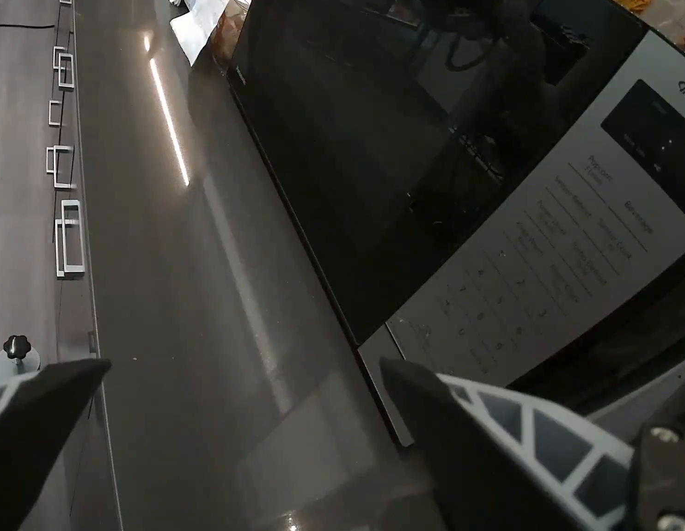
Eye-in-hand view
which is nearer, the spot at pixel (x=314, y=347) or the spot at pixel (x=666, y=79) the spot at pixel (x=666, y=79)
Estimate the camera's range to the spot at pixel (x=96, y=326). approximately 11.6 inches
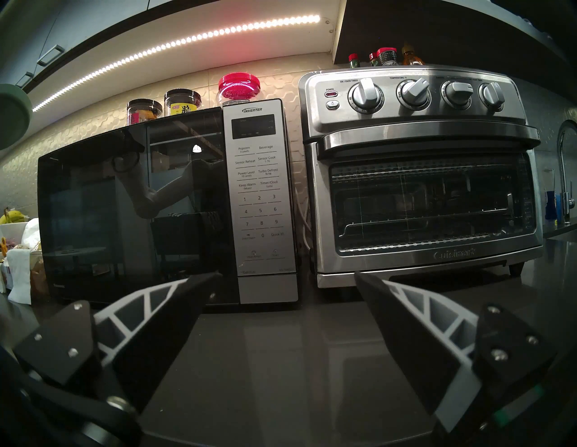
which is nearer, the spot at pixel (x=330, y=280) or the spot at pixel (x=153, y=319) the spot at pixel (x=153, y=319)
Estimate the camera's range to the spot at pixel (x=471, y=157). approximately 11.2 inches
